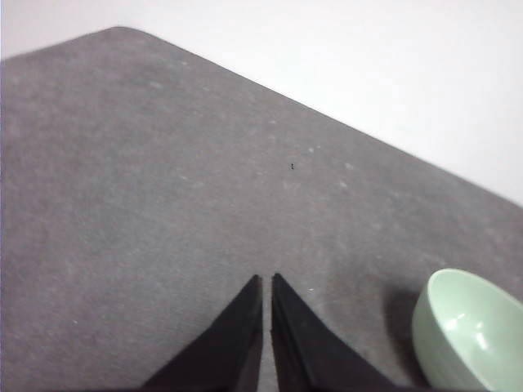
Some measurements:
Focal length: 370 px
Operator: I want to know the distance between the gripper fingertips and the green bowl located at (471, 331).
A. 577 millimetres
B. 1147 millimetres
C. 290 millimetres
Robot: C
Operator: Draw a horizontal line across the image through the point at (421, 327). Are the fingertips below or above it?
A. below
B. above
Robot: B
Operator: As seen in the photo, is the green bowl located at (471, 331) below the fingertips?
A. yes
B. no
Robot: A
